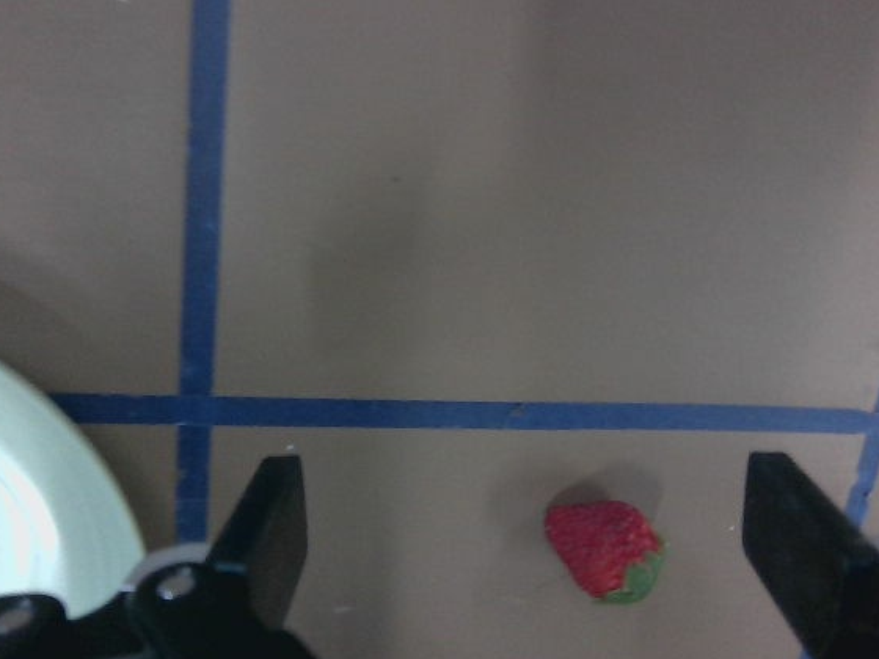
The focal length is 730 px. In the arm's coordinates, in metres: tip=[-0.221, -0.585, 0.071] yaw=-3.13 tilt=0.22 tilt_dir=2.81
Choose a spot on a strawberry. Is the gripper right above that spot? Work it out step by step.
Strawberry: pixel (611, 551)
Spot straight below the gripper: (461, 356)
Error right in the image ≈ 0.042 m
Error up in the image ≈ -0.059 m
Image right, in the arm's axes = (cos(yaw), sin(yaw)) = (cos(-3.13), sin(-3.13)) = (-1.000, -0.012)
Image up, in the arm's axes = (-sin(yaw), cos(yaw)) = (0.012, -1.000)
Move = error right · image right + error up · image up = 0.042 · (-1.000, -0.012) + (-0.059) · (0.012, -1.000) = (-0.043, 0.058) m
Target = tip + move = (-0.221, -0.585) + (-0.043, 0.058) = (-0.264, -0.527) m
Distance to move = √((-0.043)² + 0.058²) = 0.072 m
Lined up (within 0.02 m)? 0.072 ≥ 0.02, so no
